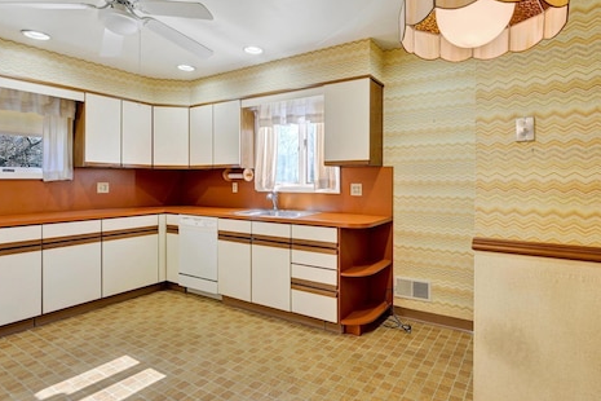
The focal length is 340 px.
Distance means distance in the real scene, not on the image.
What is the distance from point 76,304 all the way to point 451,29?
12.3 feet

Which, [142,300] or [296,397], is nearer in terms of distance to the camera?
[296,397]

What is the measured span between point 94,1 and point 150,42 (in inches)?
26.1

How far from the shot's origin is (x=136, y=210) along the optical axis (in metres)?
4.13

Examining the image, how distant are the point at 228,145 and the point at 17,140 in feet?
6.42

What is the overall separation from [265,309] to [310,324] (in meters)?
0.51

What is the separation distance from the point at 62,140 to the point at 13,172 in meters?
0.50

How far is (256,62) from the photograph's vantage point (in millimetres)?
3592

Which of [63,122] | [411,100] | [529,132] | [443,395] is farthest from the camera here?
[63,122]

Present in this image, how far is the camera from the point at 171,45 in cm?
314

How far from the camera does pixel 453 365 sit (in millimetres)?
2288

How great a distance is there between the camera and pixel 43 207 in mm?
3707

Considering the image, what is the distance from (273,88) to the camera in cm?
353

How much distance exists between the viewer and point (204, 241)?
3660 millimetres

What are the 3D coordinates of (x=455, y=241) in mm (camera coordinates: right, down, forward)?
(1343, 345, 2800)

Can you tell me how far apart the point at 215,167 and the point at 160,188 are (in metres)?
1.05

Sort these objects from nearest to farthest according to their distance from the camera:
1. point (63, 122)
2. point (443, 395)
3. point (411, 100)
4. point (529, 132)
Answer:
point (529, 132) < point (443, 395) < point (411, 100) < point (63, 122)

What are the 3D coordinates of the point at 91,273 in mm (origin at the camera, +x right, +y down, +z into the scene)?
(-1944, 672, 3426)

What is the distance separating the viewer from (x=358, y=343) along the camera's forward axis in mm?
2658

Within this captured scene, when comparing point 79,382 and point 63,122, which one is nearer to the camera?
point 79,382

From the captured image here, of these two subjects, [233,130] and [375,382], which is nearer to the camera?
[375,382]

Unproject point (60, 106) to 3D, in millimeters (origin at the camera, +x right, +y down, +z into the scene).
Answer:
(-2435, -975, 3657)

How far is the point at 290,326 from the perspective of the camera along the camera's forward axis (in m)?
3.02
